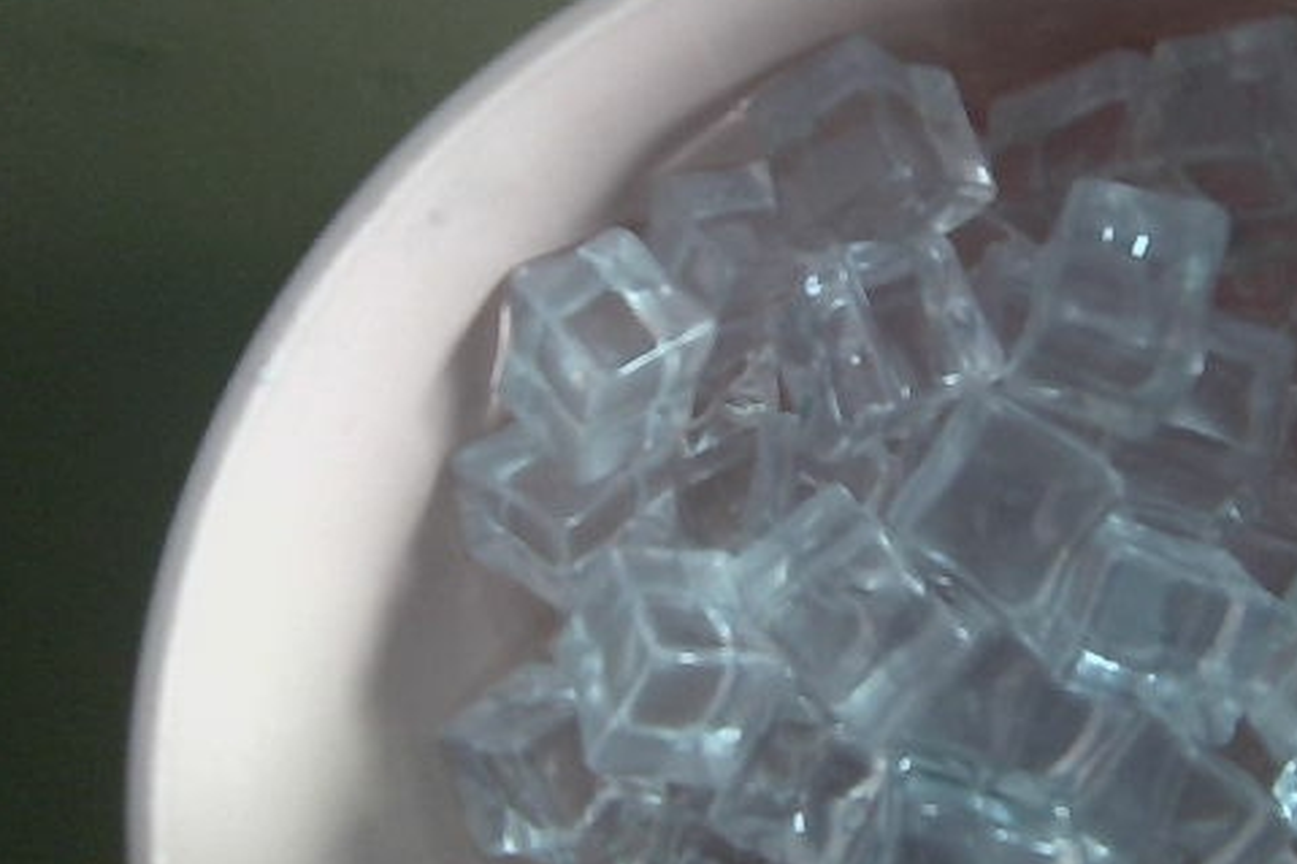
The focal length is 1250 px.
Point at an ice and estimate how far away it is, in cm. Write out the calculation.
Position in the image: (607, 348)
Endpoints: (519, 268), (678, 434)
Span in the image = √((678 − 519)² + (434 − 268)²) = 230 px
Actual span ≈ 3.1 cm
Distance = focal length × actual span ÷ span in the image = 1250 × 3.1 ÷ 230 = 16.8 cm
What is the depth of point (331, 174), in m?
0.226
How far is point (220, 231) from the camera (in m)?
0.226
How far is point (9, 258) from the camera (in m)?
0.227
